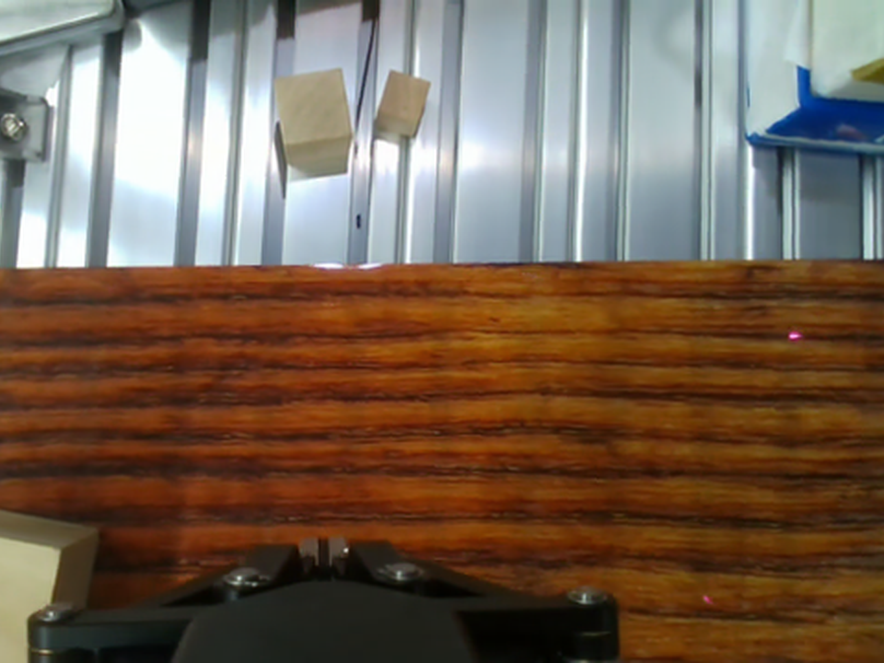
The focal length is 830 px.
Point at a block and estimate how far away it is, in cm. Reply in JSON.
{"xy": [310, 93], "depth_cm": 36.3}
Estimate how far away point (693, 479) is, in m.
0.380
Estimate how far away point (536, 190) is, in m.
0.393
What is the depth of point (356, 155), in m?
0.392
